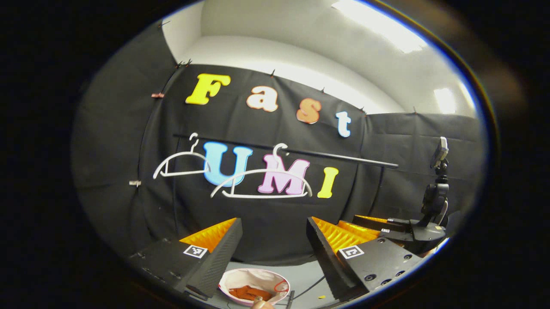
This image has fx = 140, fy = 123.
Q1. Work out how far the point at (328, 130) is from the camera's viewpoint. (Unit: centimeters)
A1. roughly 104.4 cm

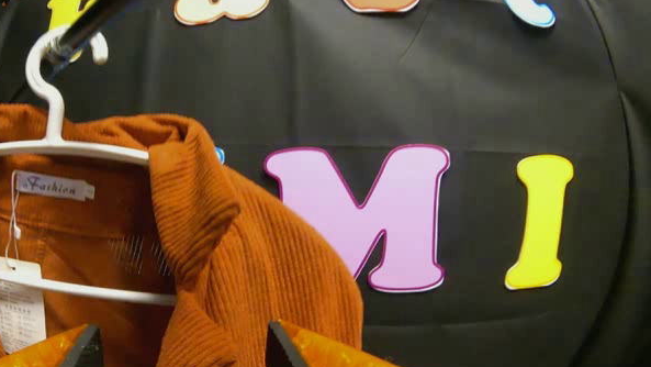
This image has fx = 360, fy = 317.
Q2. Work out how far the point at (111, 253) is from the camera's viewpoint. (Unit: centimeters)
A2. roughly 18.0 cm

